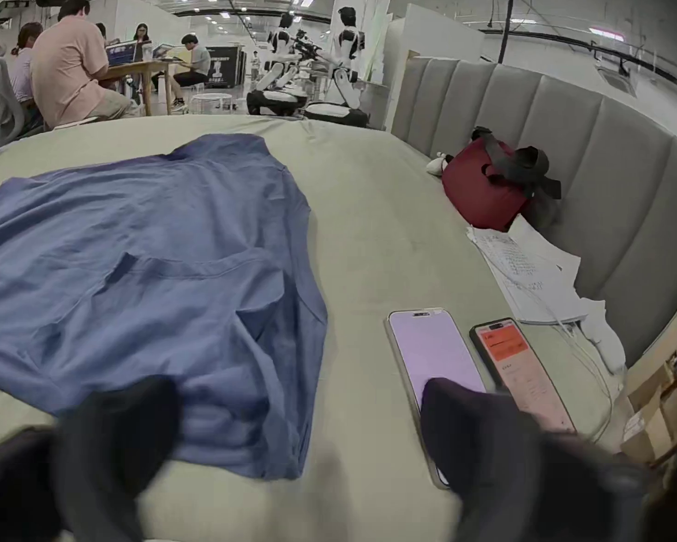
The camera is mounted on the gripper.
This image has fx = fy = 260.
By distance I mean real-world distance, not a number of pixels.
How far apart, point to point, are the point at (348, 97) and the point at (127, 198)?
291.8 centimeters.
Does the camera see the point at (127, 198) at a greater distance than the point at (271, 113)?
No.
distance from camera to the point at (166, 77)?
156.8 centimeters.
